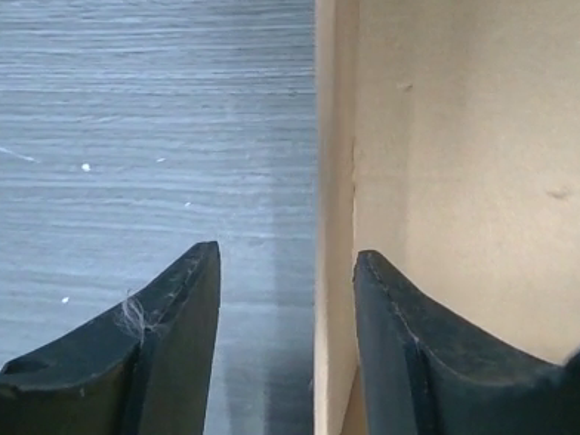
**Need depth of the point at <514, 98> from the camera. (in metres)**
It's about 0.204 m away.

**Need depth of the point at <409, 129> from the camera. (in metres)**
It's about 0.216 m away.

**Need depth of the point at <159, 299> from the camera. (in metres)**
It's about 0.105 m away.

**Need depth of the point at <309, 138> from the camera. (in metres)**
It's about 0.227 m away.

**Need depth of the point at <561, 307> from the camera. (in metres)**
It's about 0.230 m away.

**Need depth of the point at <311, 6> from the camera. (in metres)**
It's about 0.207 m away.

